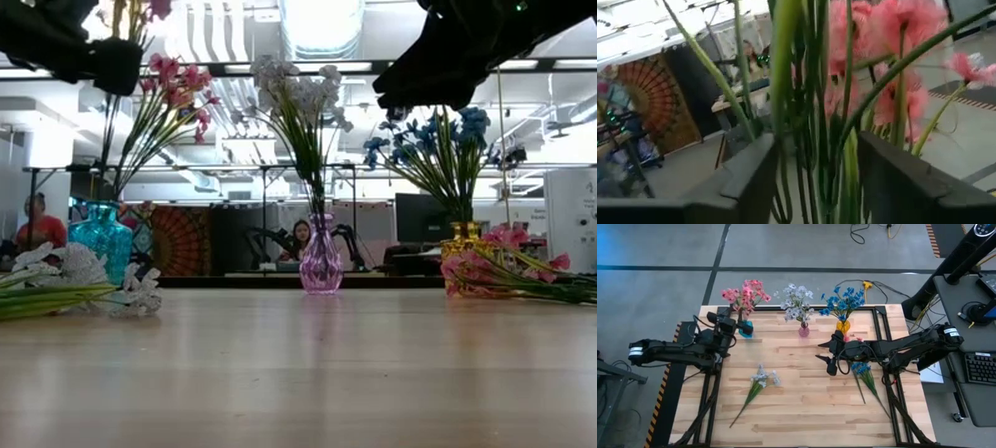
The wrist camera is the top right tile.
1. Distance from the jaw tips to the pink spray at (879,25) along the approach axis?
Looks like 4.1 centimeters.
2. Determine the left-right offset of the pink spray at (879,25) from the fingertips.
3.2 centimeters to the right, roughly.
